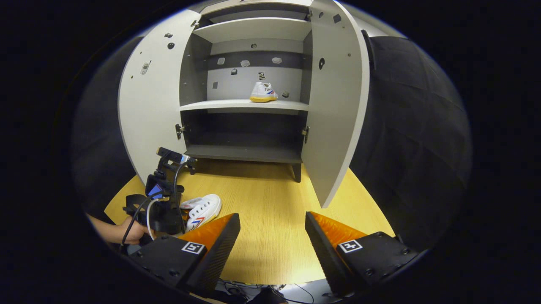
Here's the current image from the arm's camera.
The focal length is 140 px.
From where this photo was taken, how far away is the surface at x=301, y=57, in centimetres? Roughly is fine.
49
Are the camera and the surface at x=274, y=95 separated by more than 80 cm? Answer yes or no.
no
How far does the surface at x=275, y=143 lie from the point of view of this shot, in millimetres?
579
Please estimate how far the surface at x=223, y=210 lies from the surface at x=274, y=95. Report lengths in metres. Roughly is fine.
0.48
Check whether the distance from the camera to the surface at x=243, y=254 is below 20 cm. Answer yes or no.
no
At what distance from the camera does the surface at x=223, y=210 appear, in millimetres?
372
